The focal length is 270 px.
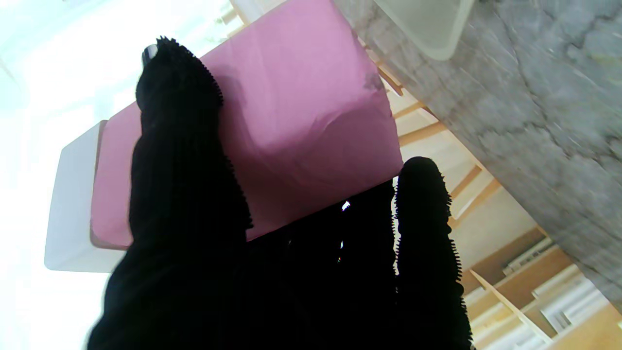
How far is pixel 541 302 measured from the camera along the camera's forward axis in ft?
1.046

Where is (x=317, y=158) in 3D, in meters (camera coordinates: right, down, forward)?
(0.004, -0.006, 0.081)

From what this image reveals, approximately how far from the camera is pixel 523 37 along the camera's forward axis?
0.660 ft

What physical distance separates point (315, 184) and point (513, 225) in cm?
39.4

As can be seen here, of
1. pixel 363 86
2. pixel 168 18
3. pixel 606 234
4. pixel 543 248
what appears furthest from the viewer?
pixel 168 18

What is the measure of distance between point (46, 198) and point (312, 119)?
2.244 ft

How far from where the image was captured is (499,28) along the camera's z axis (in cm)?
21.6

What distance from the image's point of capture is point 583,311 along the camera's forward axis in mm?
309

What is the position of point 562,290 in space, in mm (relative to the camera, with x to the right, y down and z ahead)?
(318, 138, 320)

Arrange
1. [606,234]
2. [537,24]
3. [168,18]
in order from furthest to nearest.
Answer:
[168,18] > [606,234] > [537,24]

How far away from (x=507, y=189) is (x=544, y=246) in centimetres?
8.3

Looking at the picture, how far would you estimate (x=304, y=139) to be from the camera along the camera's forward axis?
76 millimetres

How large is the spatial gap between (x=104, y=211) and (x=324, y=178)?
7.8 centimetres

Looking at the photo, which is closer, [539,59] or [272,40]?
[272,40]

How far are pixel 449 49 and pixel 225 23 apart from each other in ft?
1.861

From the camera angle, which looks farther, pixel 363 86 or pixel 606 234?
pixel 606 234

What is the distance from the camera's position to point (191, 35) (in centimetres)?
63.0

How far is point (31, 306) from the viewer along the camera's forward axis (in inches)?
17.83

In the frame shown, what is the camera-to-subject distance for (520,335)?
30.8 centimetres

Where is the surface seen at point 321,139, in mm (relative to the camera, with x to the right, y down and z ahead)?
(5, -11, 76)

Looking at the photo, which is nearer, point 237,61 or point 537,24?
point 237,61

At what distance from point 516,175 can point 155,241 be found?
1.322ft

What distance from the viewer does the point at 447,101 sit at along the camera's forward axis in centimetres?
37.1
